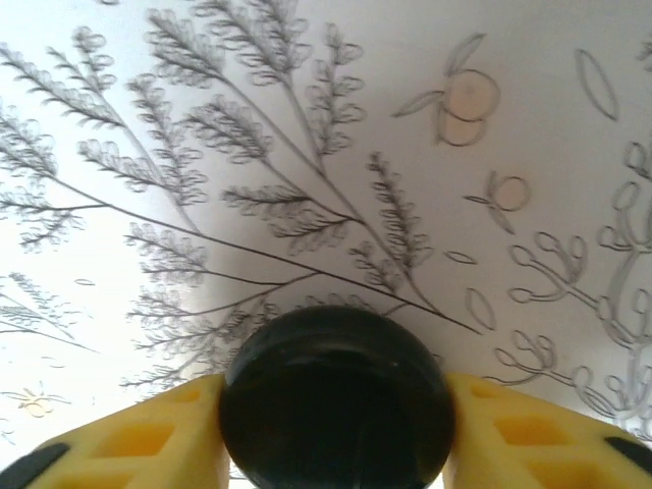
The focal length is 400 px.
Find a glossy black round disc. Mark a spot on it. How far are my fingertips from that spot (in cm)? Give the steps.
Where the fingertips would meet: at (334, 395), depth ≈ 9.3 cm
Glossy black round disc: at (336, 399), depth ≈ 7.3 cm
Ahead = object depth − fingertip depth = 7.3 − 9.3 = -2.0 cm
Right of the fingertips ≈ 0.0 cm
Down from the fingertips ≈ -0.7 cm
Distance = √(ahead² + right² + down²) = √((-2.0)² + 0.0² + (-0.7)²) = 2.1 cm
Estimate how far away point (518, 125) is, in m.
0.07
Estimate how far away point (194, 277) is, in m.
0.09
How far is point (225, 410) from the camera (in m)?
0.08
